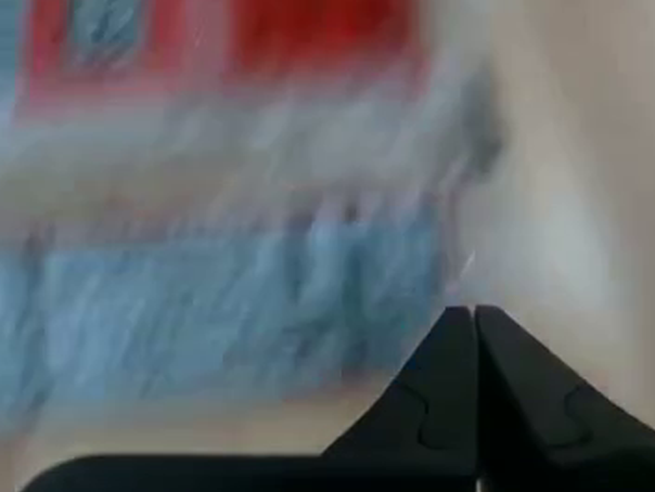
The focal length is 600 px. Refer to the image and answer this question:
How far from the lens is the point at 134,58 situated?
124 millimetres

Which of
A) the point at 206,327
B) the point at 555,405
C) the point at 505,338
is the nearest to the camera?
the point at 555,405

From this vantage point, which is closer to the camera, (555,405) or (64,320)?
(555,405)

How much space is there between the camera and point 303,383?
114 millimetres

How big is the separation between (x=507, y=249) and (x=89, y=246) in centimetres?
8.3

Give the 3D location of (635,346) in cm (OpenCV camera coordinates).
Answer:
(6.8, 2.2, 12.5)

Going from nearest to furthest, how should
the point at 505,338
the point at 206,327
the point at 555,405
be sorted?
the point at 555,405 → the point at 505,338 → the point at 206,327

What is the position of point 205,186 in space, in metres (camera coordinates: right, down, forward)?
(-0.023, -0.011, 0.117)

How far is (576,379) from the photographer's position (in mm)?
72

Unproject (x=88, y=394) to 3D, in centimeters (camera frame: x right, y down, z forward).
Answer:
(-4.4, 2.7, 11.8)

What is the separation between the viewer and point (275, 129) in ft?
0.39

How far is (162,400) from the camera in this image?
115 mm

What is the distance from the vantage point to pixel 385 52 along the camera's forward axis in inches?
4.90

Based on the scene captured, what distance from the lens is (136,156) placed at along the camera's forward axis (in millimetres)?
120

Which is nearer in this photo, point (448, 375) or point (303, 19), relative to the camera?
point (448, 375)

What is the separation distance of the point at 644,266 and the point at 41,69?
0.438 ft

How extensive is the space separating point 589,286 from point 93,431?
0.10 metres

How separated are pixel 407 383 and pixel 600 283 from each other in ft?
0.23

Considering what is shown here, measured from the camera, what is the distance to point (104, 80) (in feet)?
0.41

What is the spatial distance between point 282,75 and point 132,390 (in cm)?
6.7

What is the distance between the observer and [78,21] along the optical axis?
0.13 m

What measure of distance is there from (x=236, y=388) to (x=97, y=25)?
0.08m

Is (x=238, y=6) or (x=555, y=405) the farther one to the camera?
(x=238, y=6)
